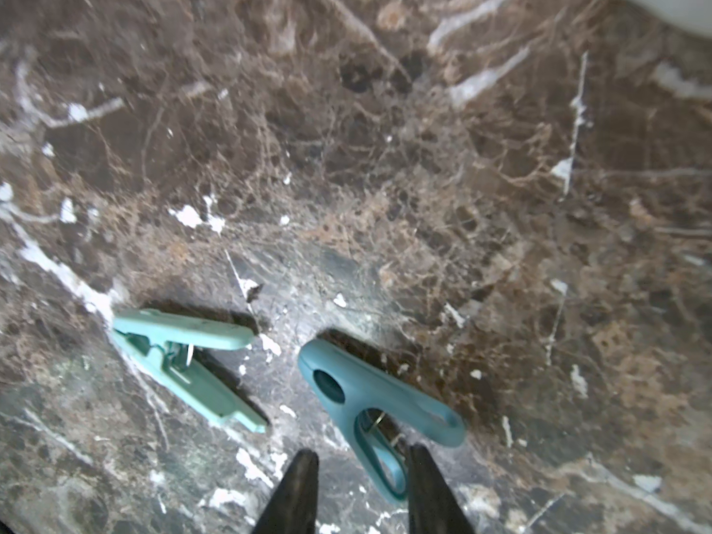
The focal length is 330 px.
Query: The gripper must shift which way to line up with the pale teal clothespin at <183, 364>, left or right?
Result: left
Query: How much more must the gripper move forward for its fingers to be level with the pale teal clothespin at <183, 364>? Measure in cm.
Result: 3.7
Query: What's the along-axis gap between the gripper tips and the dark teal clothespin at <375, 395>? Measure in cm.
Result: 1.4
